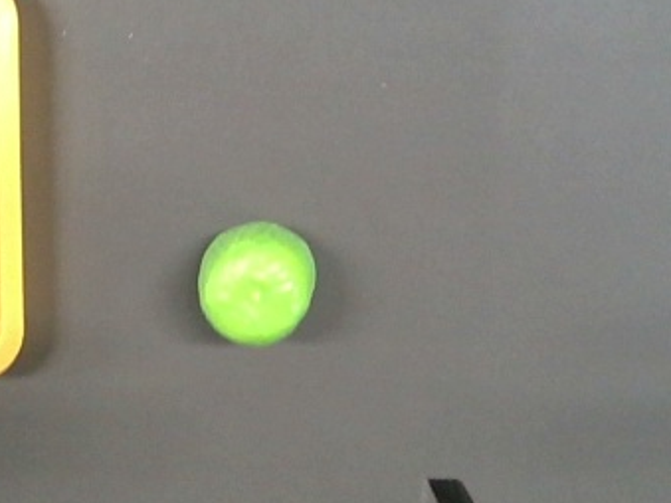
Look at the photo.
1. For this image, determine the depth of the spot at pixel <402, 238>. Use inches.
20.2 inches.
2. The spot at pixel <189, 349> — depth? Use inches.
20.2 inches.
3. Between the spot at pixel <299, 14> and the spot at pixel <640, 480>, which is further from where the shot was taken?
The spot at pixel <640, 480>.
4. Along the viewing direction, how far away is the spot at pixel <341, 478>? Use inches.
21.3 inches.
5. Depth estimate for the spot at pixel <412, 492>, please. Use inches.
21.6 inches.
